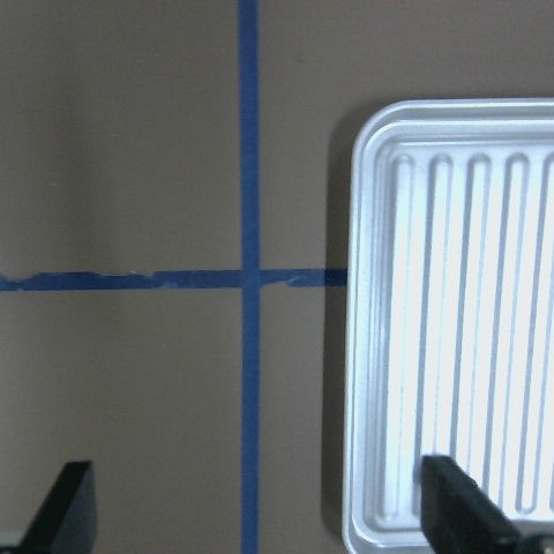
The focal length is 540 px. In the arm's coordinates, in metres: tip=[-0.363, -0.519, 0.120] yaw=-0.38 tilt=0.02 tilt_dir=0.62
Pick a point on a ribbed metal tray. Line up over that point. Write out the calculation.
Ribbed metal tray: pixel (464, 266)
Going straight down, the gripper lands at: (234, 360)
Error right in the picture ≈ 0.124 m
Error up in the picture ≈ 0.048 m
Picture right, in the arm's axes = (cos(yaw), sin(yaw)) = (cos(-0.38), sin(-0.38)) = (0.929, -0.371)
Picture up, in the arm's axes = (-sin(yaw), cos(yaw)) = (0.371, 0.929)
Move = error right × picture right + error up × picture up = 0.124 × (0.929, -0.371) + 0.048 × (0.371, 0.929) = (0.133, -0.001) m
Target = tip + move = (-0.363, -0.519) + (0.133, -0.001) = (-0.230, -0.520) m
Distance to move = √(0.133² + (-0.001)²) = 0.133 m
Lined up before the move (within 0.02 m)? 0.133 ≥ 0.02, so no
